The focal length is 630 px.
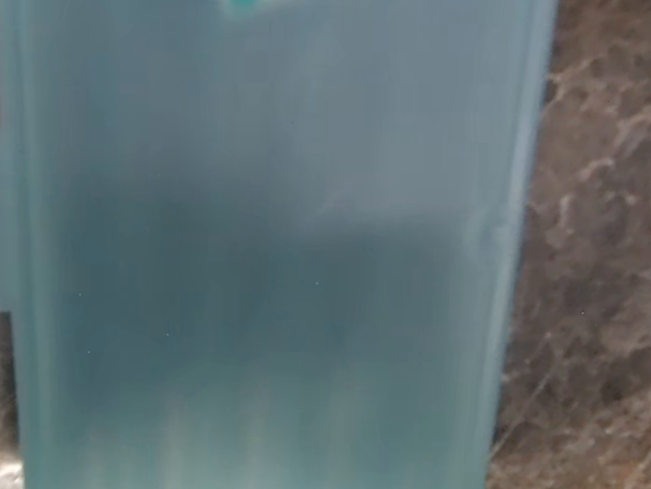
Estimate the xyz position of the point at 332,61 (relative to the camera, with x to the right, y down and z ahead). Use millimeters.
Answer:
(0, -27, 102)

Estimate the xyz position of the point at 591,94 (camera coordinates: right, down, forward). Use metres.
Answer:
(0.042, -0.023, 0.113)

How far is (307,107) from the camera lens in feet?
0.340

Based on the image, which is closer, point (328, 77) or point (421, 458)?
point (328, 77)

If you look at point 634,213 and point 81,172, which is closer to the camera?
point 81,172

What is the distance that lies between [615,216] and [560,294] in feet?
0.050

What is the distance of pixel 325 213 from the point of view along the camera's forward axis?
109mm

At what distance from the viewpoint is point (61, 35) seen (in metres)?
0.092

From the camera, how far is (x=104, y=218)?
10.1 centimetres

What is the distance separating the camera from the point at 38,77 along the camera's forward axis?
0.306 feet

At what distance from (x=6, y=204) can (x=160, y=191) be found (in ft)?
0.086

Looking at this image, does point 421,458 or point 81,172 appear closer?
point 81,172

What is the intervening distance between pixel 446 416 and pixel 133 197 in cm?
6.9

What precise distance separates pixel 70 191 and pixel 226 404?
46 millimetres

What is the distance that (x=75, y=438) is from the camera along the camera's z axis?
0.364 ft

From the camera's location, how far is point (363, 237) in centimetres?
11.2

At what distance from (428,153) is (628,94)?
3.3 centimetres

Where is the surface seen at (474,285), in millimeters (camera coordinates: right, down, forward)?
(25, 7, 118)

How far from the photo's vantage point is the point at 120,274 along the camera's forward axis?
104 mm

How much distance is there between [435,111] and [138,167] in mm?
50

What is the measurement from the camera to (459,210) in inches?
4.48
